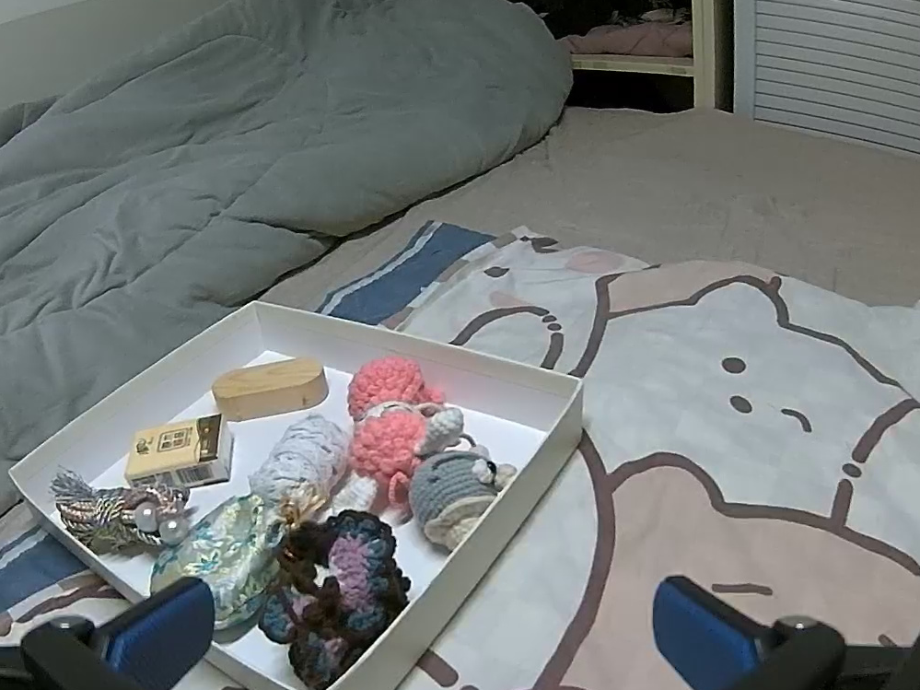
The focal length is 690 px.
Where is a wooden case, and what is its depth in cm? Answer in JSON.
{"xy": [269, 389], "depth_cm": 51.5}
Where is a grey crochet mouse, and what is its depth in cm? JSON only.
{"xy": [453, 497], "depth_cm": 37.2}
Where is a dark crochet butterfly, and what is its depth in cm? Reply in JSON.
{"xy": [338, 594], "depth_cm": 30.6}
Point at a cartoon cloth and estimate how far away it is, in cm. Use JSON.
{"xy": [840, 438], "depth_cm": 41.4}
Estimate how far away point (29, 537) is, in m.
0.442
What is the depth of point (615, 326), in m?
0.560
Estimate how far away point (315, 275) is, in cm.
74.4
